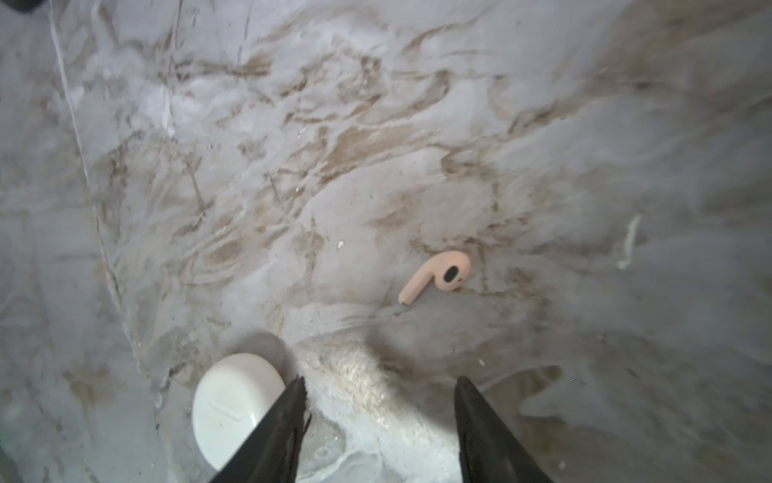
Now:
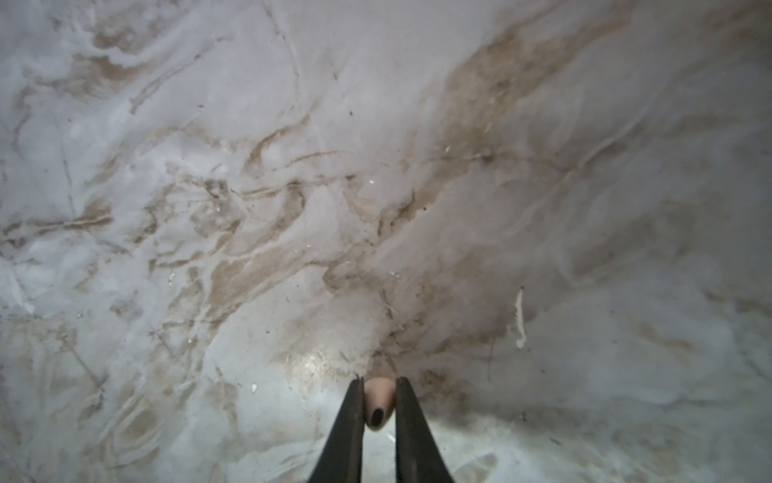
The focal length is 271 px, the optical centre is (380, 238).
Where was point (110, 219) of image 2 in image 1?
[267, 72]
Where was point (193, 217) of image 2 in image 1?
[340, 85]
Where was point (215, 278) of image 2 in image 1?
[341, 140]
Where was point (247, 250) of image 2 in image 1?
[378, 122]
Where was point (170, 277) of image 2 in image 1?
[300, 130]
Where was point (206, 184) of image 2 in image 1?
[363, 59]
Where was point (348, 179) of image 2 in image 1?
[495, 78]
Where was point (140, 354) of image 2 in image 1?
[249, 191]
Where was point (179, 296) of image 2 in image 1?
[302, 149]
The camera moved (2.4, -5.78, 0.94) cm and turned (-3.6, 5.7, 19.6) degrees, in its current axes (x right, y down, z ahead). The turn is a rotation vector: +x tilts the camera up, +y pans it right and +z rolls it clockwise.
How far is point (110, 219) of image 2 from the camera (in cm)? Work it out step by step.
Same point in image 1: (267, 72)
Lens distortion: small, but non-square pixels can throw off triangulation
Depth ≈ 12.7 cm
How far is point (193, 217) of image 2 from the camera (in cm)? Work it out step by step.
Same point in image 1: (340, 85)
Lens distortion: small, but non-square pixels can throw off triangulation
Depth ≈ 11.6 cm
